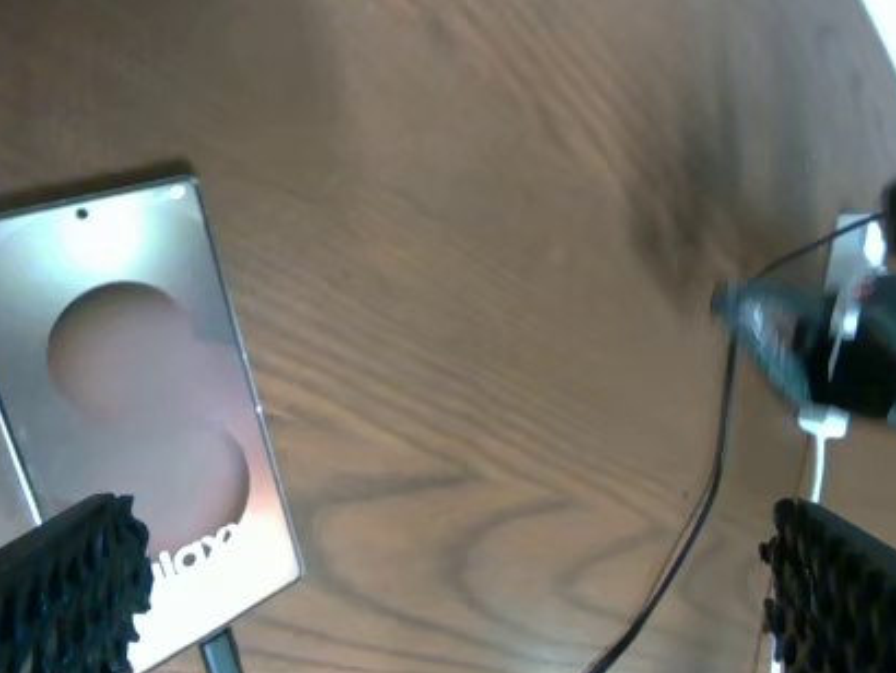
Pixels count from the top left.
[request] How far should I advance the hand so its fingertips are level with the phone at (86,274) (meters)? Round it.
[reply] 0.13
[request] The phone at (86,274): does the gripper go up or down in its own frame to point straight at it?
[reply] down
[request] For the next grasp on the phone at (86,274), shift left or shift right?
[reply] left
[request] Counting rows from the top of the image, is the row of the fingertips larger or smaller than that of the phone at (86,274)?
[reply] larger
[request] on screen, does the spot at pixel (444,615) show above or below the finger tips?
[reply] below
